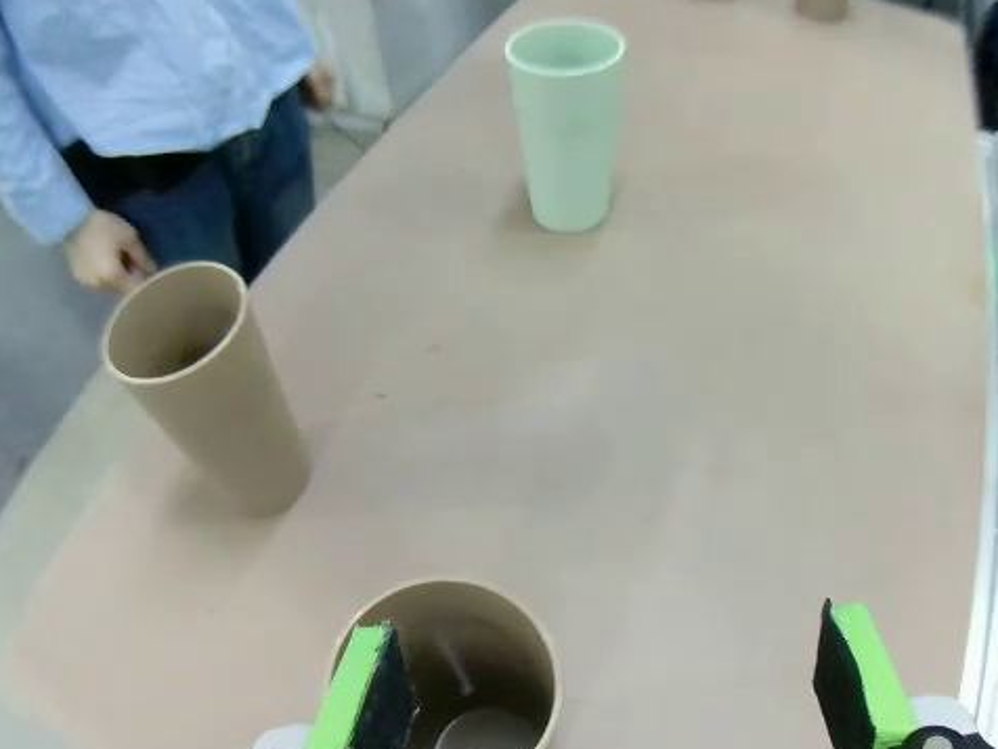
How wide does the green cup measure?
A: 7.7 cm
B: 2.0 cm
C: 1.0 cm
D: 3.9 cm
A: 7.7 cm

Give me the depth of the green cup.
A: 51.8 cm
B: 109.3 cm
A: 51.8 cm

